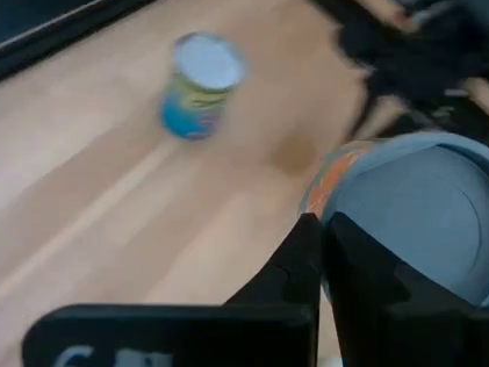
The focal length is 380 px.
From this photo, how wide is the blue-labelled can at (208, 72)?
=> 0.057m.
